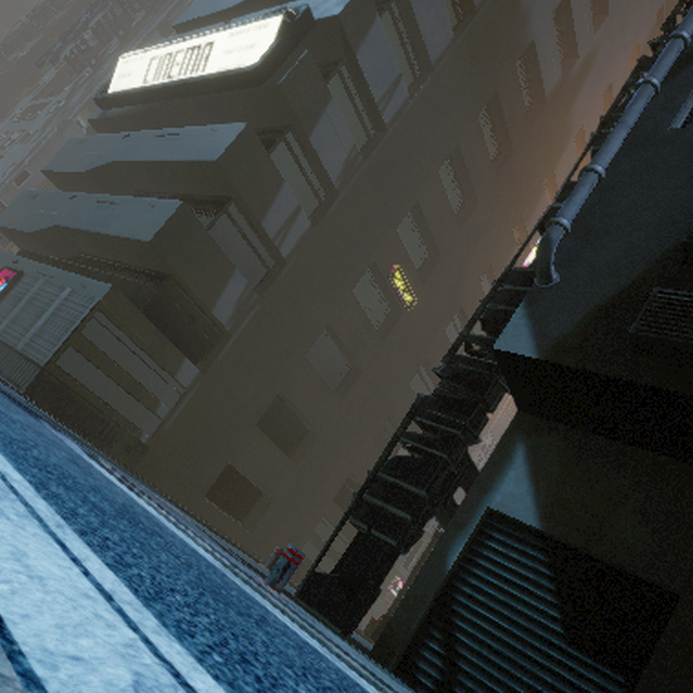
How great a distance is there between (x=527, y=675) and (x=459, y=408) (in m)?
3.79

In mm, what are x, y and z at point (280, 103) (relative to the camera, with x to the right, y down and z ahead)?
(-2053, -7031, 17907)

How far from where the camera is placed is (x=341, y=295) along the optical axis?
832 inches

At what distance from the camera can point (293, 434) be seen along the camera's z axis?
2178cm

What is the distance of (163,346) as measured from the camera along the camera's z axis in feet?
52.8

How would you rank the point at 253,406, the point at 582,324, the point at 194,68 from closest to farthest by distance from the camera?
1. the point at 582,324
2. the point at 253,406
3. the point at 194,68

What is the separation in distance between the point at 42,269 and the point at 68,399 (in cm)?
540

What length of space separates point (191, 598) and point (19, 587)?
145 centimetres

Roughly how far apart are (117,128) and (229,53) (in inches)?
281

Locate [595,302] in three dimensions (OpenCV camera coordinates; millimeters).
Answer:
(2912, -475, 7533)

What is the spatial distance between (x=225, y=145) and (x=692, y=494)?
45.7ft

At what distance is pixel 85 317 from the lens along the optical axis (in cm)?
1420

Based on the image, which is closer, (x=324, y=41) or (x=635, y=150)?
(x=635, y=150)

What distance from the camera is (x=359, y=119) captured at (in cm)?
2061

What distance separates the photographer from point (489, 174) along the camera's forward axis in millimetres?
26292

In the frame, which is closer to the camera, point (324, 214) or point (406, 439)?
point (406, 439)

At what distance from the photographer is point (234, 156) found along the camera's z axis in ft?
54.6

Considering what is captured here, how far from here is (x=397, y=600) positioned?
55.8 ft

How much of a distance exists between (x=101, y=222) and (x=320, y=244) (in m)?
6.96

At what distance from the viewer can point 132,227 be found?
16.2 m

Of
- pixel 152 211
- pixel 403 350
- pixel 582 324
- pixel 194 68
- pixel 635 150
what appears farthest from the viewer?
pixel 403 350

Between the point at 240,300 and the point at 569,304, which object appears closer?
the point at 569,304

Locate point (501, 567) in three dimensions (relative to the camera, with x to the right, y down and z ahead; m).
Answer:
(1.95, 2.85, 7.51)
